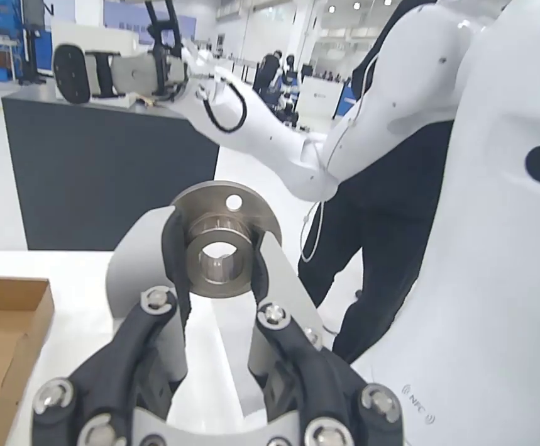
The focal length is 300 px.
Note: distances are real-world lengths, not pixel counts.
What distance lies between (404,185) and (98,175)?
98.6cm

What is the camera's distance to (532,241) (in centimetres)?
22.1

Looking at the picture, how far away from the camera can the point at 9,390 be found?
0.273 metres

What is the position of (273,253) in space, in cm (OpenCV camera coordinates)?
(0.1, 1.2, 12.0)

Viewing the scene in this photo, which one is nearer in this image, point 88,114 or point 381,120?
point 381,120

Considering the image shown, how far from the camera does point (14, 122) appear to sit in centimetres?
86.6

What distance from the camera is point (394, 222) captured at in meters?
0.818

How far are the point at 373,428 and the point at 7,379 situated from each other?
1.292 ft

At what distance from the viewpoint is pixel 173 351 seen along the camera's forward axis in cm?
8.7

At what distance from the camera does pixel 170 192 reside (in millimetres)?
1181

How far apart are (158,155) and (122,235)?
392 millimetres

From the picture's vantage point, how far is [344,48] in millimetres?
7023

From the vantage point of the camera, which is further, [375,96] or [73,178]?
[73,178]

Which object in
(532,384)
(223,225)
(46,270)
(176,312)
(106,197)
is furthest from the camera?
(106,197)

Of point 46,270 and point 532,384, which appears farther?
point 46,270

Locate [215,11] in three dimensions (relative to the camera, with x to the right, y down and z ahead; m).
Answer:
(-1.268, -5.041, 7.170)

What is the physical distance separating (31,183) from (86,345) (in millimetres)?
890

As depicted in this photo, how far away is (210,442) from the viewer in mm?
56

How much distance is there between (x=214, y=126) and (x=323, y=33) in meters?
7.956

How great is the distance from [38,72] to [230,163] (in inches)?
188.25

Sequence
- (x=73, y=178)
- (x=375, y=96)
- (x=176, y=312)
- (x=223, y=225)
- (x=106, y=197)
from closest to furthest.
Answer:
1. (x=176, y=312)
2. (x=223, y=225)
3. (x=375, y=96)
4. (x=73, y=178)
5. (x=106, y=197)

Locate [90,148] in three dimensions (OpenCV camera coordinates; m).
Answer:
(-0.630, -0.270, 0.984)

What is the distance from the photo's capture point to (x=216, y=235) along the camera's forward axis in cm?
12.9
